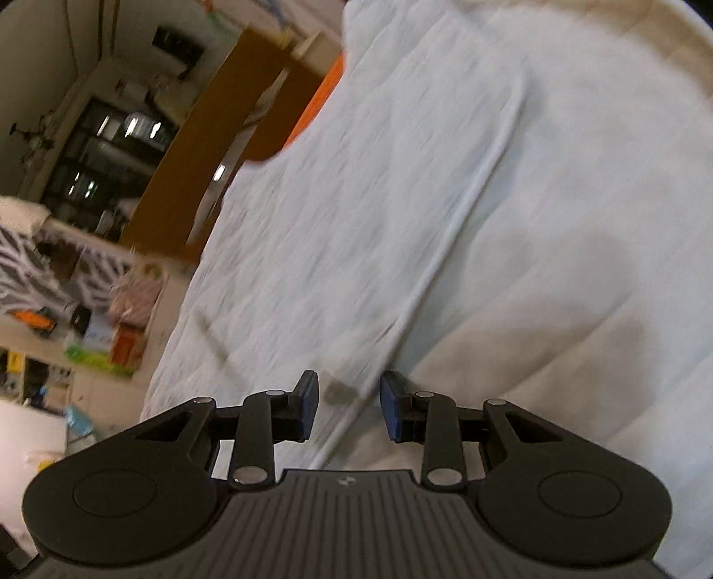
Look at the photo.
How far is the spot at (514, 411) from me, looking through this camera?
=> around 78 mm
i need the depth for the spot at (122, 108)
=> around 3525 mm
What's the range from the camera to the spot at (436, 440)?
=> around 70 mm
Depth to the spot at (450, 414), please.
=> around 82 mm
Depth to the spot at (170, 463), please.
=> around 53 mm
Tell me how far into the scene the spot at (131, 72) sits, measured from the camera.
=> around 3324 mm
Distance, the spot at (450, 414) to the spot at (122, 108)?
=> around 5749 mm
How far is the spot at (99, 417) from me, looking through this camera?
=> around 1906 mm
